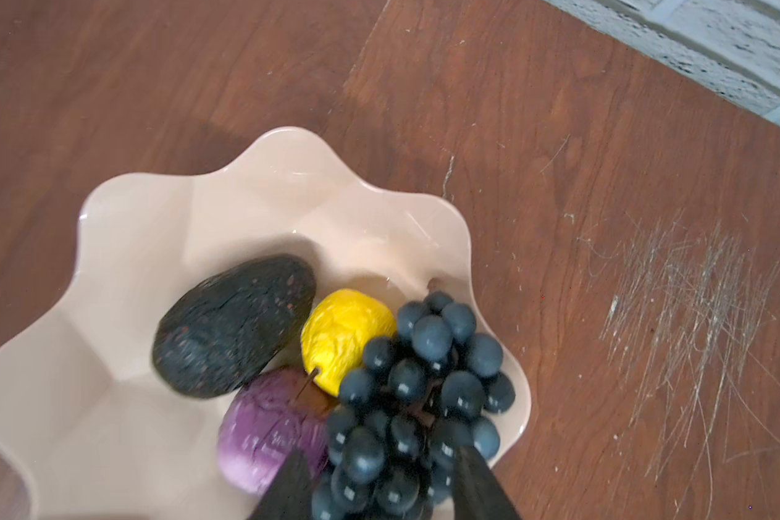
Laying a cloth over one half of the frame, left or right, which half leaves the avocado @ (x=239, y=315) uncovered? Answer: Right
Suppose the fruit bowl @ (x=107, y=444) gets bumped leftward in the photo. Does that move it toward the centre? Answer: No
